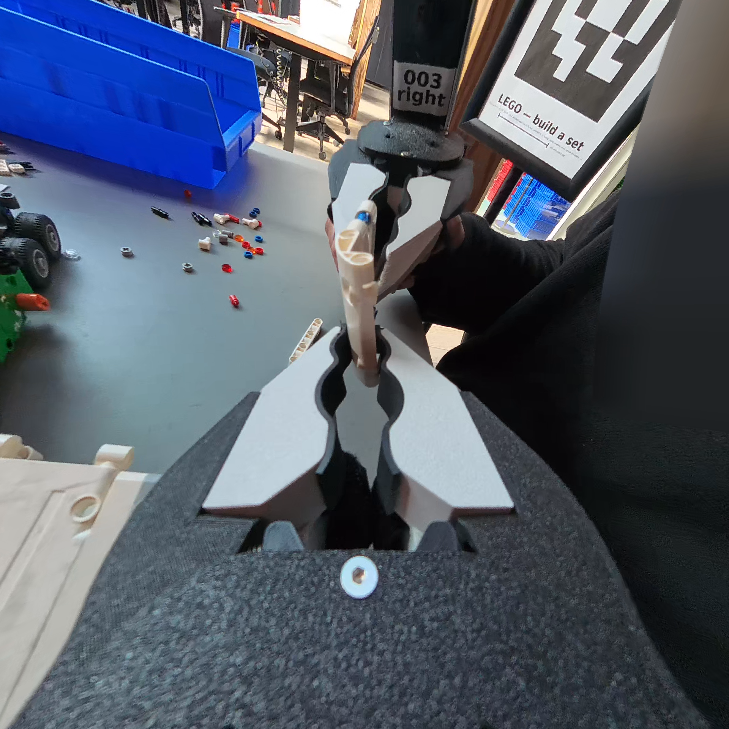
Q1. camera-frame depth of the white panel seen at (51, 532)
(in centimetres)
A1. Around 8.3 centimetres

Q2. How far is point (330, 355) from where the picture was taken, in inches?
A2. Around 4.4 inches

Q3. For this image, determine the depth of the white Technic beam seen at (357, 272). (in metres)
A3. Around 0.093 metres

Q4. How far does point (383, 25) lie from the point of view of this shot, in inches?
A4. Around 188.7 inches

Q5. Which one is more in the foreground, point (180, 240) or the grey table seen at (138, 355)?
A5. The grey table seen at (138, 355)

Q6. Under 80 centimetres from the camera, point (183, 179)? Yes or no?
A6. Yes

